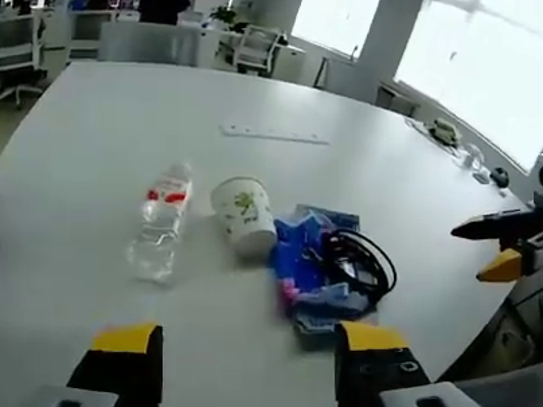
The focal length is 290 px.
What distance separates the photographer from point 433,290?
15.07 inches

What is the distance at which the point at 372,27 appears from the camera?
2.76 metres

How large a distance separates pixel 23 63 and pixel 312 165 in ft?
8.84

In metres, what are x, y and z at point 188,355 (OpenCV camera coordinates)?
(-0.070, 0.133, 0.215)

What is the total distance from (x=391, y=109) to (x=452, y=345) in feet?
7.68

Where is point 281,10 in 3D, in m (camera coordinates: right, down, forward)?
(0.244, -3.413, 4.187)

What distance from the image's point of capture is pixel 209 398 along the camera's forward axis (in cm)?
18.9

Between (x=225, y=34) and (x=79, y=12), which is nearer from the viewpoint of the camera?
(x=79, y=12)

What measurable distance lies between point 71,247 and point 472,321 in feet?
1.89

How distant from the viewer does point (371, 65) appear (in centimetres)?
287.9

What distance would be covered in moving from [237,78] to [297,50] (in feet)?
8.65

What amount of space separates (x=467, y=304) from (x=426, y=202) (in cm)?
32.1

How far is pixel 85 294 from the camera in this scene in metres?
0.22

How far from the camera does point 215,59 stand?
3.14 m

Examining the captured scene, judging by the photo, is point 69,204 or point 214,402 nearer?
point 214,402

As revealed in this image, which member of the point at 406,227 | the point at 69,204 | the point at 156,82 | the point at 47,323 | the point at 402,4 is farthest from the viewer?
the point at 402,4

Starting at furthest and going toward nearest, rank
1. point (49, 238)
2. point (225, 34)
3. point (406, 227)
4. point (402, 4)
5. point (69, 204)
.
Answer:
point (225, 34)
point (402, 4)
point (406, 227)
point (69, 204)
point (49, 238)

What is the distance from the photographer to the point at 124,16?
2.31 meters

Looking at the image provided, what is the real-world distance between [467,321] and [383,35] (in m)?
3.27

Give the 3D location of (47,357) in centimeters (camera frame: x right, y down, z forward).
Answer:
(-18.4, 13.1, 15.5)

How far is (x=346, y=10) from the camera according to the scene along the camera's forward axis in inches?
122.45

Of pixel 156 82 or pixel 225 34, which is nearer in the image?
pixel 156 82

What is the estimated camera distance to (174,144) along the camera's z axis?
1.594 feet
